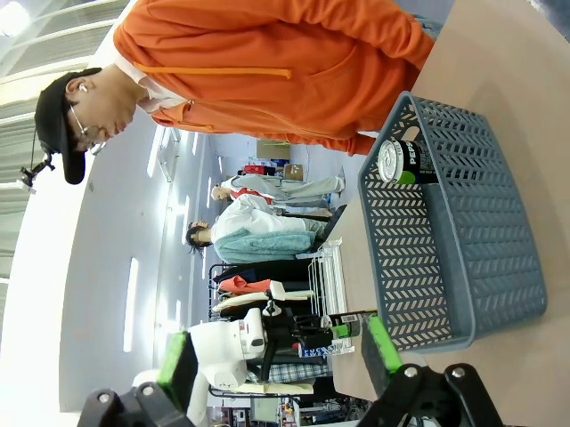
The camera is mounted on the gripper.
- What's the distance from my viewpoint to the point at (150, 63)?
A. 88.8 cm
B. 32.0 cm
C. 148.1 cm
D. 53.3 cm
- D.
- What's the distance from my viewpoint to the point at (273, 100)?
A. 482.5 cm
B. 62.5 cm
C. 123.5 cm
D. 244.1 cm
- B.
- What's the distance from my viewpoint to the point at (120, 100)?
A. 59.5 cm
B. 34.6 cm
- A.
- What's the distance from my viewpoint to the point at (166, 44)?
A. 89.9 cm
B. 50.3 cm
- B.
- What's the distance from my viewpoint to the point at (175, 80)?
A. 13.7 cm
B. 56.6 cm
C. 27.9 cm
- B.
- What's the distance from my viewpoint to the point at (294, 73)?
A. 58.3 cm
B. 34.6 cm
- A.
